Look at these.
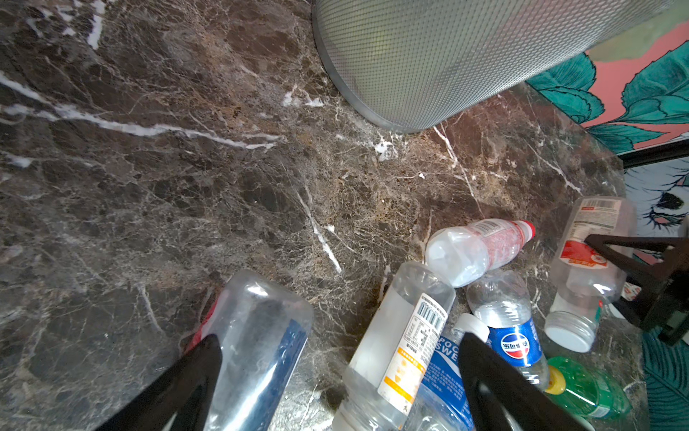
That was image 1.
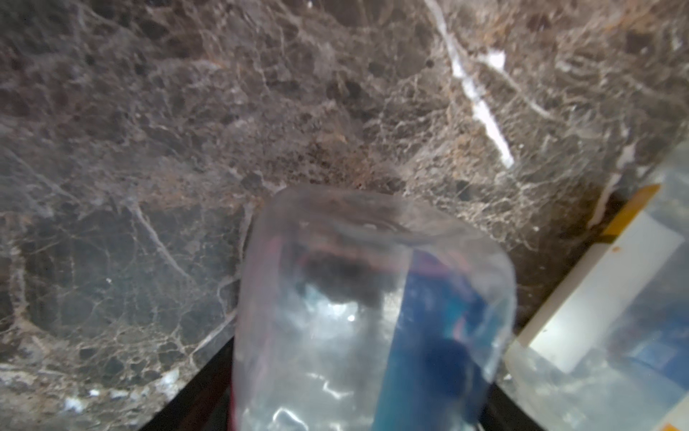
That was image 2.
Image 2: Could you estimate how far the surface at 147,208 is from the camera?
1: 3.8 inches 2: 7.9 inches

1

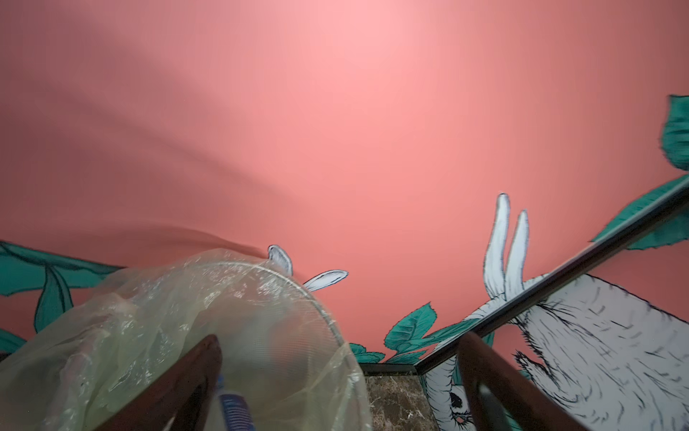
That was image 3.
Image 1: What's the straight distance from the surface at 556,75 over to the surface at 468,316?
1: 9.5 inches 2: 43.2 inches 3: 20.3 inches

3

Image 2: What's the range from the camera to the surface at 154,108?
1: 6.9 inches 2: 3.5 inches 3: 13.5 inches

2

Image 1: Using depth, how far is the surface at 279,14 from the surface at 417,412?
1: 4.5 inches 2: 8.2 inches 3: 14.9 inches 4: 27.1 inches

3

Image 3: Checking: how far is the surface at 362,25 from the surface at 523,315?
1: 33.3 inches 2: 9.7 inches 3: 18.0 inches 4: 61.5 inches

1

